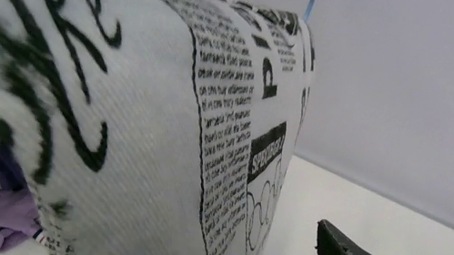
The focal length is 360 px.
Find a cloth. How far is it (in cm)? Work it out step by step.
Pixel: (7, 217)
Opposite edges: (10, 191), (10, 248)
Size in the image = 248 - 191 = 57 px
True size ≈ 6.5 cm
Distance from the camera = focal length * true size / size in the image = 360 * 6.5 / 57 = 41.1 cm
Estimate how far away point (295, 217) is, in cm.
54.0
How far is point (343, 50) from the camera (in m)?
0.527
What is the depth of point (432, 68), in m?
0.504
